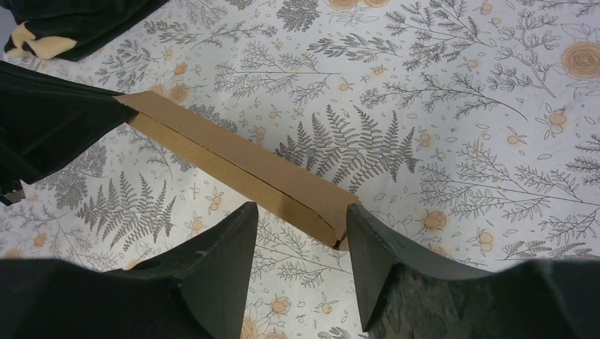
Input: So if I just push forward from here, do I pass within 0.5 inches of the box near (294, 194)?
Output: Nope
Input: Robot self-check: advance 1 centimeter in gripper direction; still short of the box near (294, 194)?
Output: Yep
